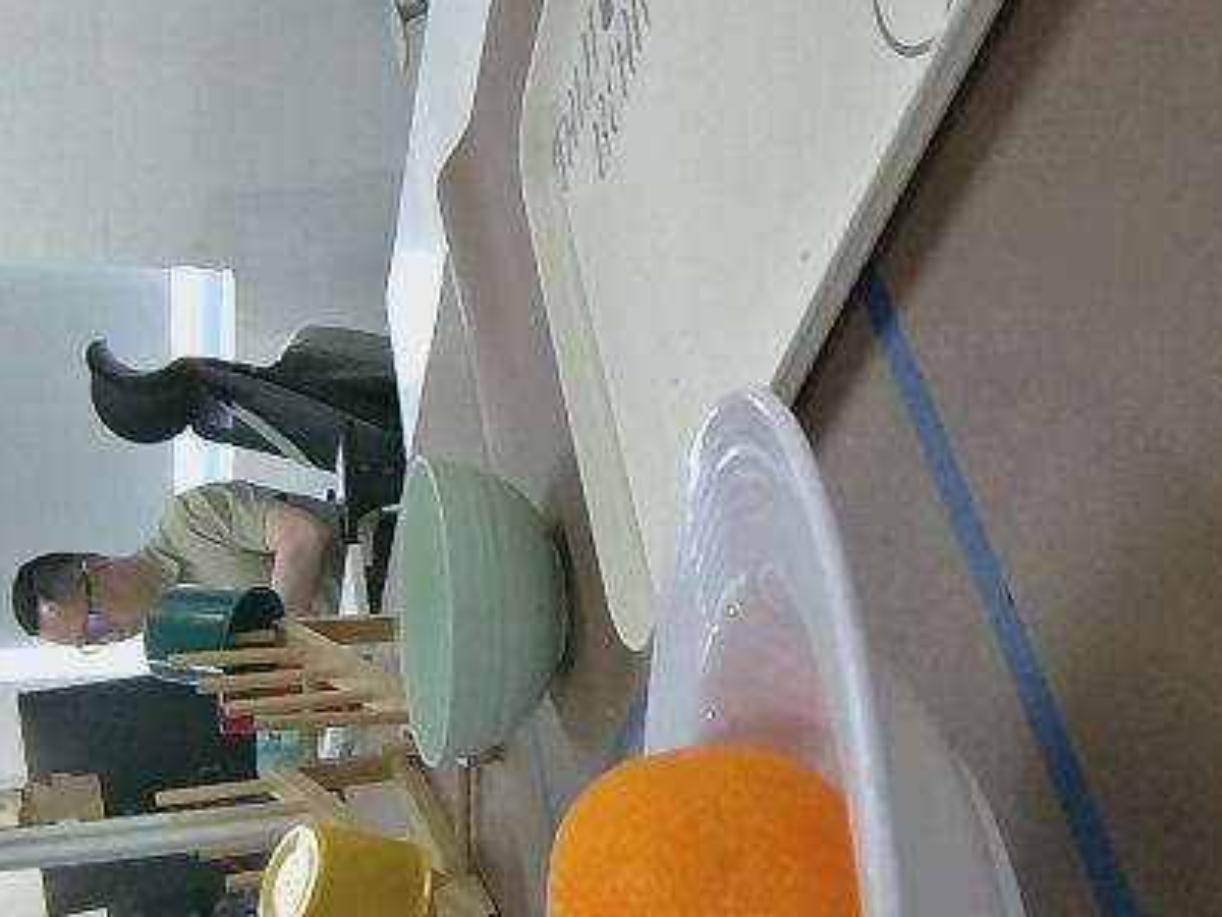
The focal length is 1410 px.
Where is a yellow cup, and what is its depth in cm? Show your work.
Location: (340, 884)
Opposite edges: (268, 876), (425, 915)
Size in the image = √((425 − 268)² + (915 − 876)²) = 162 px
Actual size ≈ 8.9 cm
Distance from the camera = focal length × actual size / size in the image = 1410 × 8.9 / 162 = 77.5 cm
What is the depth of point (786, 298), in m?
0.383
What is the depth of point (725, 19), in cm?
42.0
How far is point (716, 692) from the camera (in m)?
0.275
